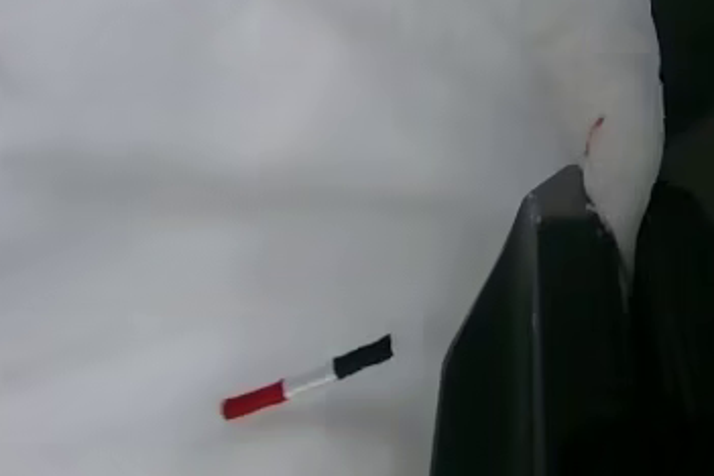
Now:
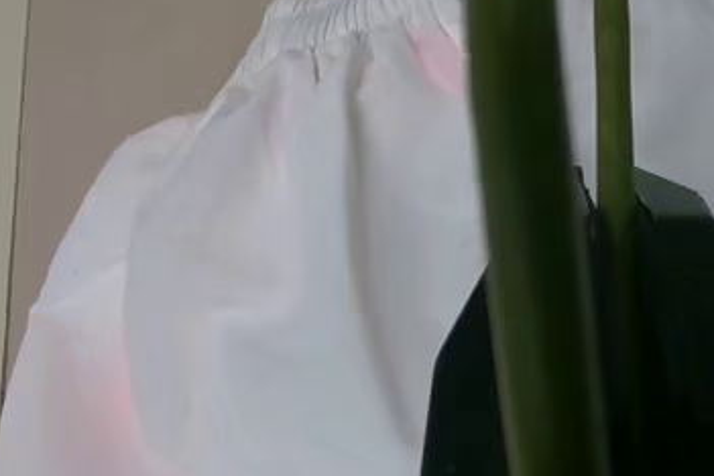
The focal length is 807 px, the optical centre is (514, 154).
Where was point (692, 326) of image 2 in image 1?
on the gripper
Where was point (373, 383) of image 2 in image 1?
out of view
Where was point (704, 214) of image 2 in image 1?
on the gripper
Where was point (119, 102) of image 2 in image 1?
out of view
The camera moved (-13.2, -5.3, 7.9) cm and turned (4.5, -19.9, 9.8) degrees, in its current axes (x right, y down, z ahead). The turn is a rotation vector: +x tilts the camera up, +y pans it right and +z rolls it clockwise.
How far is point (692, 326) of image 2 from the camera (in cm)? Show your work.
In image 1: it moves with the camera, so can't triangulate
Depth ~ 6.7 cm
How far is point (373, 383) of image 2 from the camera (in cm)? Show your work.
In image 1: out of view, so can't triangulate
Depth ~ 18.0 cm
